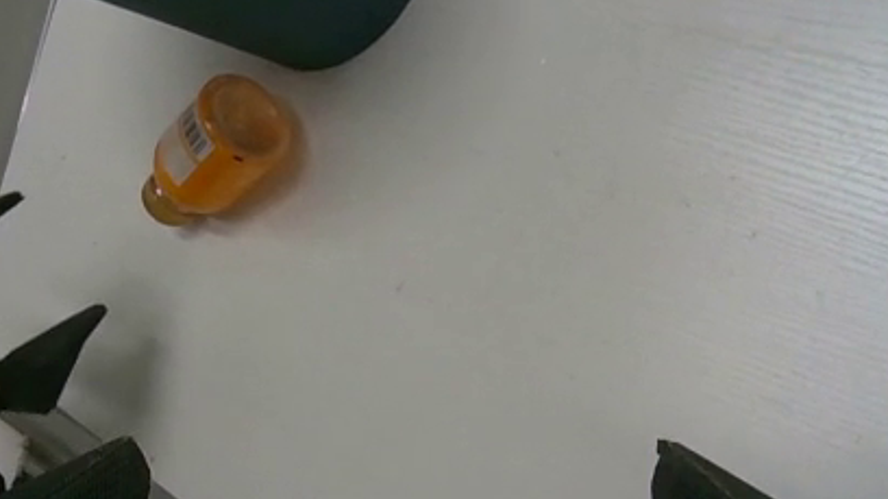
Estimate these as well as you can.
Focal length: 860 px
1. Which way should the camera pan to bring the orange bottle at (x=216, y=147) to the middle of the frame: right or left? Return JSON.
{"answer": "left"}
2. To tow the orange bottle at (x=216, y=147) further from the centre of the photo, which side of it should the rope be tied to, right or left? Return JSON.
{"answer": "left"}
